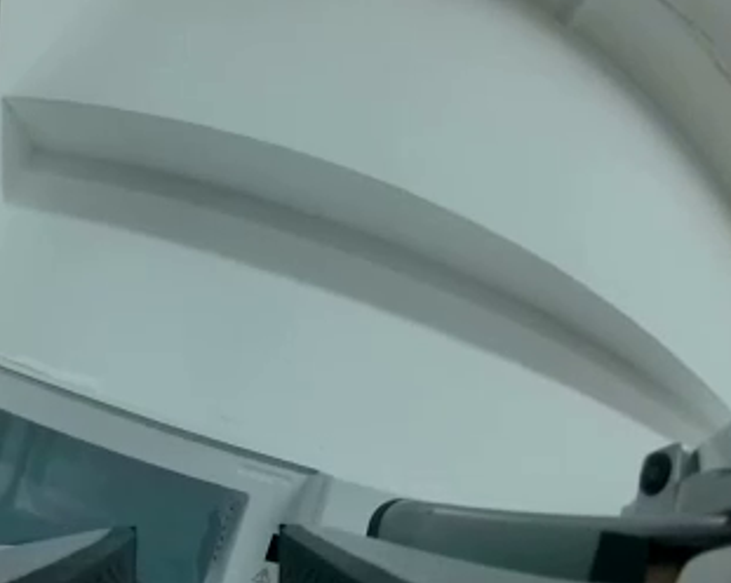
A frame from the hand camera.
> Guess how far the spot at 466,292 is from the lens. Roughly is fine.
Maybe 87 centimeters.
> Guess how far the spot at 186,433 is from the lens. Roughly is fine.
Maybe 22 centimeters.
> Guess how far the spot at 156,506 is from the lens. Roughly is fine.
Maybe 38 centimeters.
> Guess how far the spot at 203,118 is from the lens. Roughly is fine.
Maybe 55 centimeters.
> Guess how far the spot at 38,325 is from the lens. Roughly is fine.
Maybe 44 centimeters.
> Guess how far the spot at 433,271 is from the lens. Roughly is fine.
Maybe 85 centimeters.
